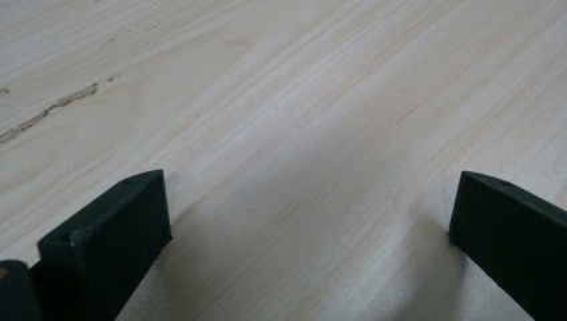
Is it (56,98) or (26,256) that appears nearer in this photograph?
(26,256)

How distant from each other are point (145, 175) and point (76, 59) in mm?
96

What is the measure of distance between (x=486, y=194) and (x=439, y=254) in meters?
0.03

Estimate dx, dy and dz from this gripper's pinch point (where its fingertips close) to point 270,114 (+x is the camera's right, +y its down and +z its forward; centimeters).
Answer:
(-1.5, -2.7, 0.7)

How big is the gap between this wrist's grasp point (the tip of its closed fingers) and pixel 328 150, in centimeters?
1.4

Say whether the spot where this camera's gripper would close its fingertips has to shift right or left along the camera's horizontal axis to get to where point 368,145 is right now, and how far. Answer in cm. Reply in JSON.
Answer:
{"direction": "right", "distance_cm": 2.4}

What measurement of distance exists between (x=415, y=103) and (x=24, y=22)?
0.19m

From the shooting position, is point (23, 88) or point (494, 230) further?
point (23, 88)

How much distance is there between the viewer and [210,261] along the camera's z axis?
0.312 feet

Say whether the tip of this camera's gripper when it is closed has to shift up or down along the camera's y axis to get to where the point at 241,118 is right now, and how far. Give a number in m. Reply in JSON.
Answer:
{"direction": "up", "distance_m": 0.025}

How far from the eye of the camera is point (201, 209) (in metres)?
0.10

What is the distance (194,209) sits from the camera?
103 mm

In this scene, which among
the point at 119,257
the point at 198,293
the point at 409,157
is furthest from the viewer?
the point at 409,157

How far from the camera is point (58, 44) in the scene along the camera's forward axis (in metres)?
0.14

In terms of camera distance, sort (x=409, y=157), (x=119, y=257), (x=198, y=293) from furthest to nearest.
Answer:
(x=409, y=157), (x=198, y=293), (x=119, y=257)

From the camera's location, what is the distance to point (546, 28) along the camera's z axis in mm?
144

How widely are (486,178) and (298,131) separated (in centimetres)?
6.5

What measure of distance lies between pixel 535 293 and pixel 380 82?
0.09m

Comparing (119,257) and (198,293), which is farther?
(198,293)

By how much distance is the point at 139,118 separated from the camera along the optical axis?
120 mm

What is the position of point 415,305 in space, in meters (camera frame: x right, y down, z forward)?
(0.041, 0.045, 0.089)

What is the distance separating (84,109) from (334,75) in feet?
0.36

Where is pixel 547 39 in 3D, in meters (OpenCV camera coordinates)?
(0.128, -0.059, 0.140)

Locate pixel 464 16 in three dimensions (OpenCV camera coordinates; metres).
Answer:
(0.093, -0.074, 0.148)

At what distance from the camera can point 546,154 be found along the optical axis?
113mm

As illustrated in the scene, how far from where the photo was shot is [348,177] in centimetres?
10.8

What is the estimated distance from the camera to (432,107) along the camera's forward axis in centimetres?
12.3
